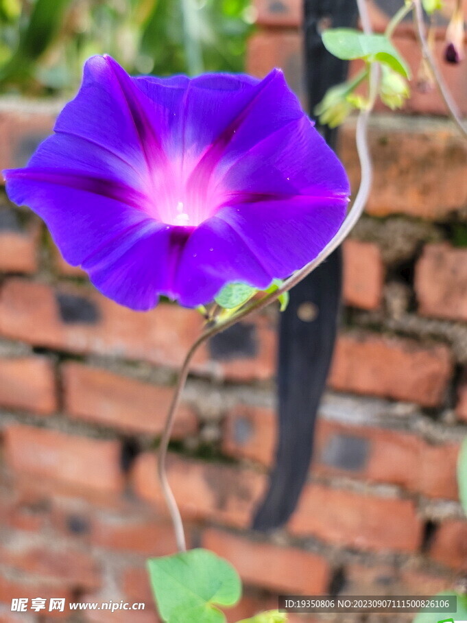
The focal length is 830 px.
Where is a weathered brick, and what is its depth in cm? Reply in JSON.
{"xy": [352, 453], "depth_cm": 81.9}
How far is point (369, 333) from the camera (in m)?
0.777
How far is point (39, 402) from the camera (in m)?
0.911
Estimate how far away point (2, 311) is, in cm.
88.0
